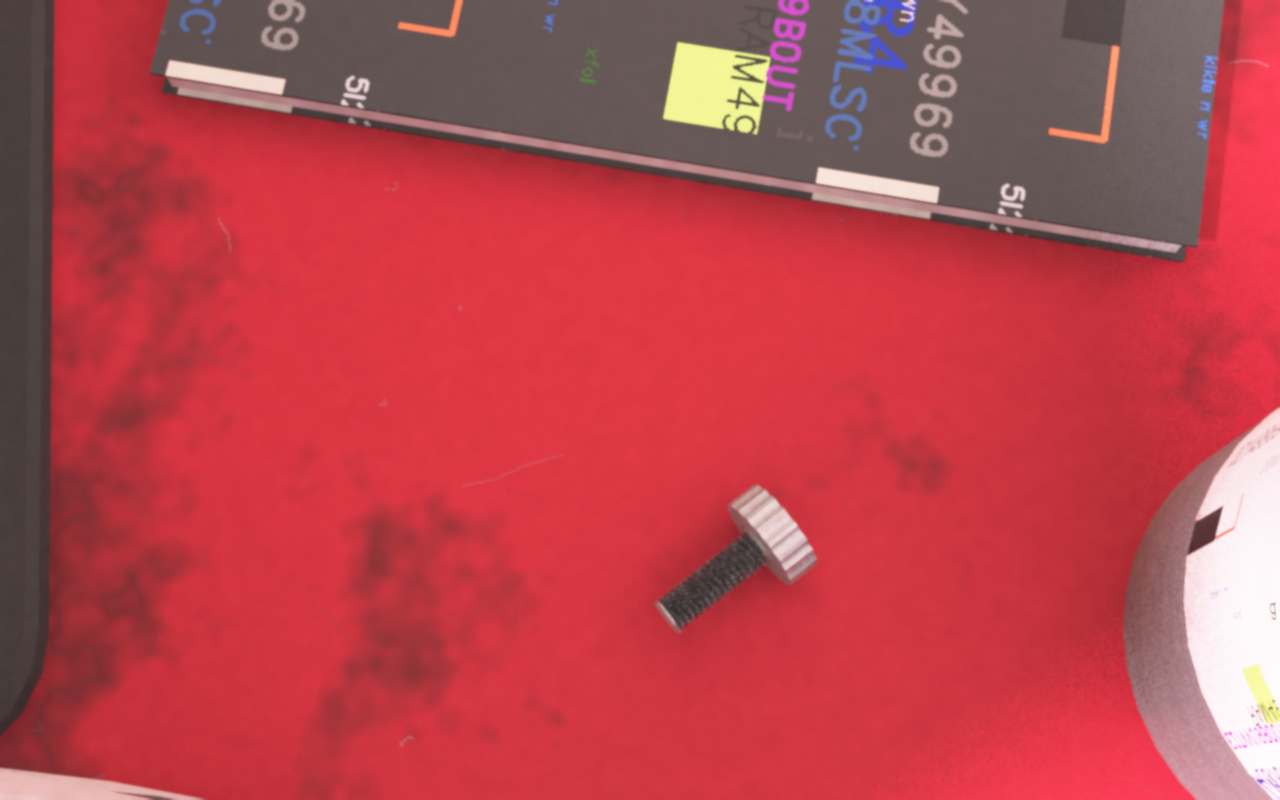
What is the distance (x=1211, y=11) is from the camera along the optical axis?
35.8 centimetres

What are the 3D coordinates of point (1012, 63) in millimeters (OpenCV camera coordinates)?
(76, -69, 356)

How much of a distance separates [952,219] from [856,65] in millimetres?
37

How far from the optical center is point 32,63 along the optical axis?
14.08 inches

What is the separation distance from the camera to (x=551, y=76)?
1.167 ft

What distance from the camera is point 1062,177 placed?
0.350m

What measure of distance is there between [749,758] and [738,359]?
79 mm

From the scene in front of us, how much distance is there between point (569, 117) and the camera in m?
0.353

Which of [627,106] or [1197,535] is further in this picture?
[627,106]

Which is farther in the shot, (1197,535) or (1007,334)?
(1007,334)

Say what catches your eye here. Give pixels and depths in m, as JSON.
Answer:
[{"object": "bolt", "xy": [742, 558], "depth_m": 0.329}]

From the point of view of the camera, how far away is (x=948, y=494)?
34.4 cm

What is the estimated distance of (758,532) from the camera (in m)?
0.323

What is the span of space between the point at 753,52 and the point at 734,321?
0.182 feet

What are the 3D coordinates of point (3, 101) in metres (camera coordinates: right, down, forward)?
(-0.130, -0.061, 0.355)

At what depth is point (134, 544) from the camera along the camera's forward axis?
343 millimetres

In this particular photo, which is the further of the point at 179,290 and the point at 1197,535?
the point at 179,290

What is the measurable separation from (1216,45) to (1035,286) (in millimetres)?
62
